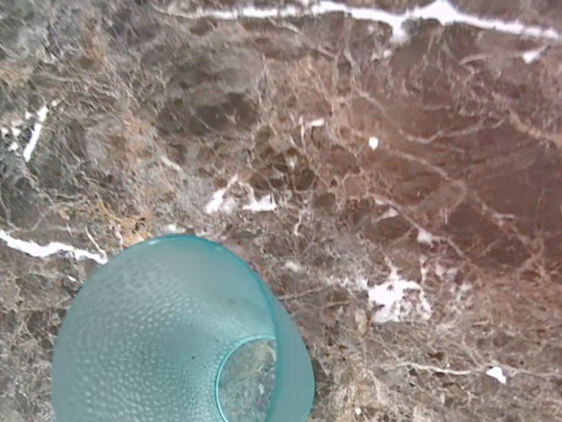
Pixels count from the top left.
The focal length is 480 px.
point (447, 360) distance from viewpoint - 23 cm.
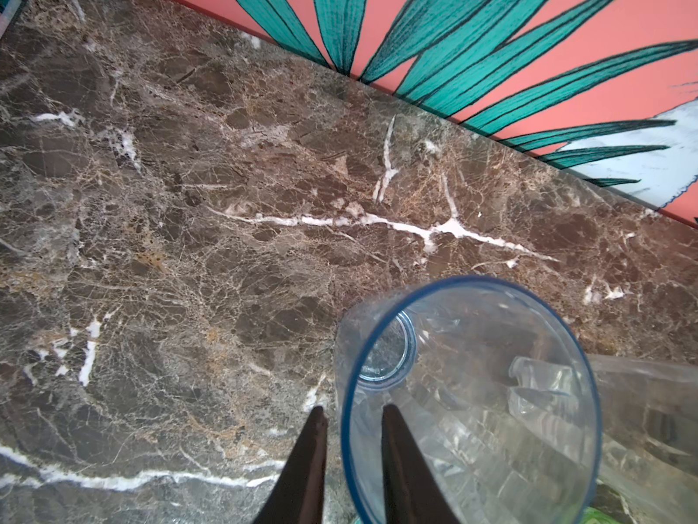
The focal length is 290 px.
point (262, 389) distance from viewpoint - 21 cm.
